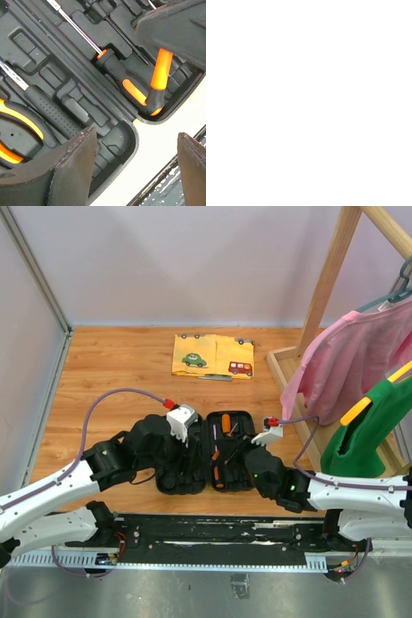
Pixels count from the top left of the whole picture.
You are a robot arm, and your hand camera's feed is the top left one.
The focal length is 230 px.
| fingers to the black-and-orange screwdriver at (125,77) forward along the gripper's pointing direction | 12 centimetres |
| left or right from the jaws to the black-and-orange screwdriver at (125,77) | left |
